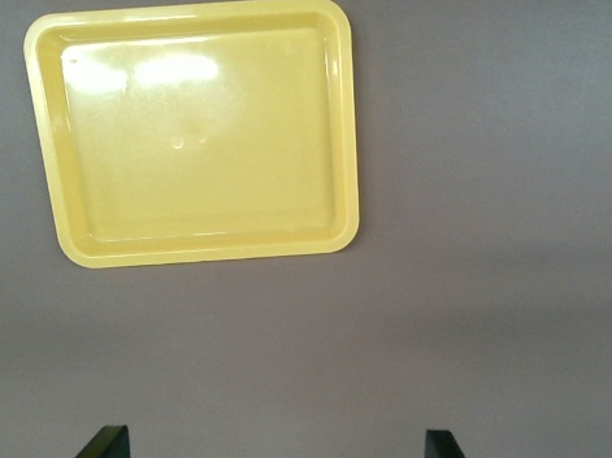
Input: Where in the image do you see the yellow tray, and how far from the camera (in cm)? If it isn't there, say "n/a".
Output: (203, 125), 56.4 cm
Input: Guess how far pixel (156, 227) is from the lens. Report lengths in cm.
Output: 58.5 cm
